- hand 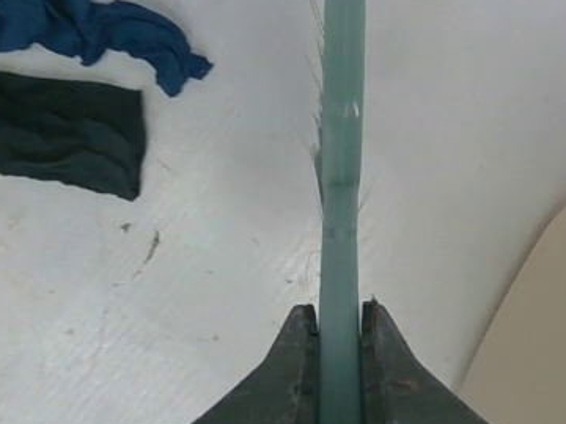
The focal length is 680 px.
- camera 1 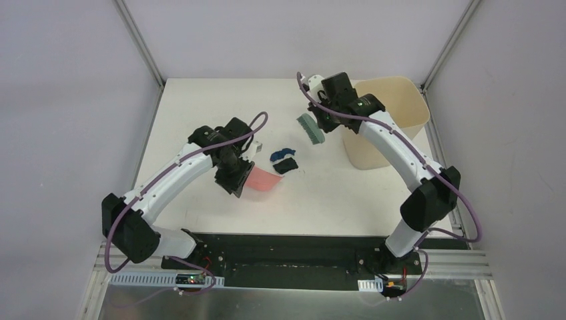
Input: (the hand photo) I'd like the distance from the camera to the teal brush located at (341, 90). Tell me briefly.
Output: Looks like 12.9 centimetres.
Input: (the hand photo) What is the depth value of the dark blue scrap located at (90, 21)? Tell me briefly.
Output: It's roughly 32.1 centimetres from the lens.
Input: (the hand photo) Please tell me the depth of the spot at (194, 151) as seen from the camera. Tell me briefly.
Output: 34.3 centimetres, roughly.
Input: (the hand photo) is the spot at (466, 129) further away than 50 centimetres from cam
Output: no
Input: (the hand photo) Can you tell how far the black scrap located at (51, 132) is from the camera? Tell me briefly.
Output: Estimated at 33.1 centimetres.
